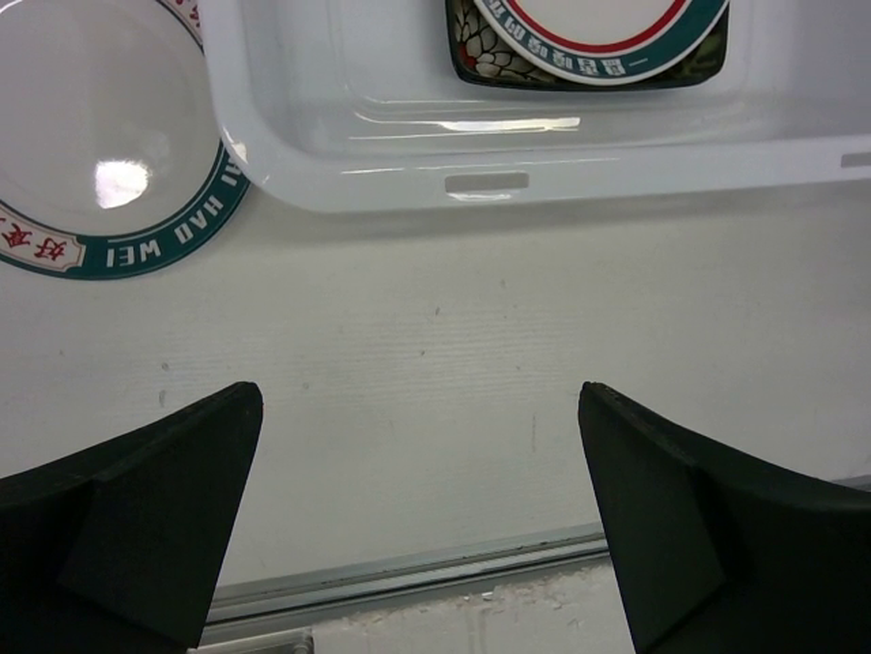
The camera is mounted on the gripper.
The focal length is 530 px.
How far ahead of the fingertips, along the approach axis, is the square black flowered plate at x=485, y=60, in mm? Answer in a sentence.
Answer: Along the tool axis, the square black flowered plate at x=485, y=60 sits beyond the tool tip by 251mm.
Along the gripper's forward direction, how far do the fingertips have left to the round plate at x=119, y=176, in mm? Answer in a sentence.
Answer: Looking down the gripper's axis, the fingertips are behind the round plate at x=119, y=176 by 191mm.
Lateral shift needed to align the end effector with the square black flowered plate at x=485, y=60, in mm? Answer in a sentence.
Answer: The left/right displacement of the square black flowered plate at x=485, y=60 relative to the tool tip is 34mm to the right.
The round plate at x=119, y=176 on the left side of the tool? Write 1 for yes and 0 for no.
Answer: 1
